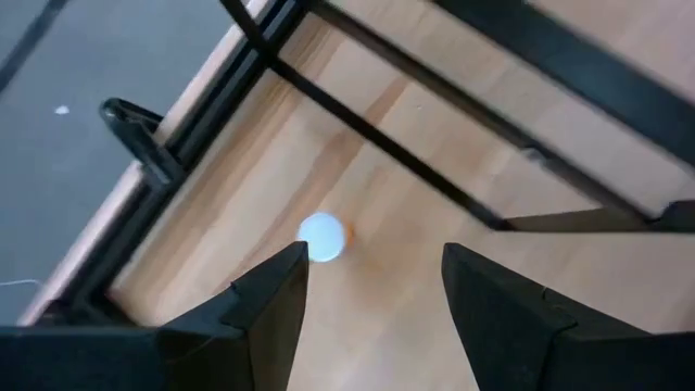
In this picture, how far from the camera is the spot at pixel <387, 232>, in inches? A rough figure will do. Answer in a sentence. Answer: In this image, the depth of the spot at pixel <387, 232> is roughly 10 in.
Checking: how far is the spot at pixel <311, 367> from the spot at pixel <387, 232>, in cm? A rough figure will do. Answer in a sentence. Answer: The spot at pixel <311, 367> and the spot at pixel <387, 232> sit about 11 cm from each other.
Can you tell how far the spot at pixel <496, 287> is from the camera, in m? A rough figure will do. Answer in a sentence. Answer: From where the picture was taken, the spot at pixel <496, 287> is about 0.08 m away.
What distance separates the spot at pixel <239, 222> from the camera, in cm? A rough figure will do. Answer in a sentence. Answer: The spot at pixel <239, 222> lies at roughly 27 cm from the camera.
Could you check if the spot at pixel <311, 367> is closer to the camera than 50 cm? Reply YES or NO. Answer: YES
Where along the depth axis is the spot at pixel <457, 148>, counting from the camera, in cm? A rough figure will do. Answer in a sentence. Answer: The range from the camera to the spot at pixel <457, 148> is 25 cm.
